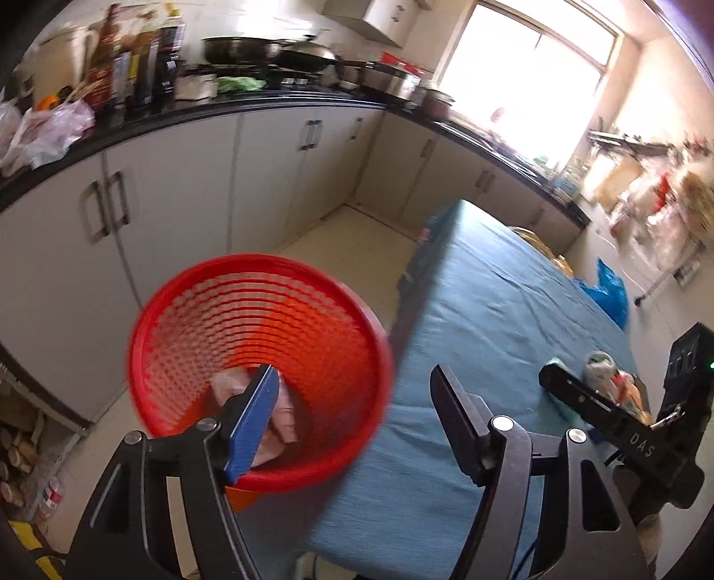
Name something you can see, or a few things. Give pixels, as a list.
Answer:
- round red plastic mesh basket [250, 277]

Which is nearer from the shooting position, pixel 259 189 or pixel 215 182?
pixel 215 182

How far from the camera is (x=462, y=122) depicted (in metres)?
1.656

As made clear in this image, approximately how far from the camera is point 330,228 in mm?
1606

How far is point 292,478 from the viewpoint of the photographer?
13.4cm

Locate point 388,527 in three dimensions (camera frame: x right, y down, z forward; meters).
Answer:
(0.022, 0.151, 0.132)

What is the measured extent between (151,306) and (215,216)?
661 mm

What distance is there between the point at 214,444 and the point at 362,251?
152.2 centimetres

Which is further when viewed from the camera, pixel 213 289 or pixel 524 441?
pixel 213 289

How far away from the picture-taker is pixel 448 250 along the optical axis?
39.4cm

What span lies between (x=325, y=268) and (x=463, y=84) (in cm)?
178.3

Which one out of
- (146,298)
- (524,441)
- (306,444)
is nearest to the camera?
(524,441)

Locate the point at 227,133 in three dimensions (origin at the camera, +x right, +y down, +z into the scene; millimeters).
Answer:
(-332, -426, 568)

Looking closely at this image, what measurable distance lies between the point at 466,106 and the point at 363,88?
34.09 inches

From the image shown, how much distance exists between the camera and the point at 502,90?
1.398 m

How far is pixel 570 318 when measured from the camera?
42.7 cm

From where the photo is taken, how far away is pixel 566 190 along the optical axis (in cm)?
143.4

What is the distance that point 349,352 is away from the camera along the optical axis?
247mm
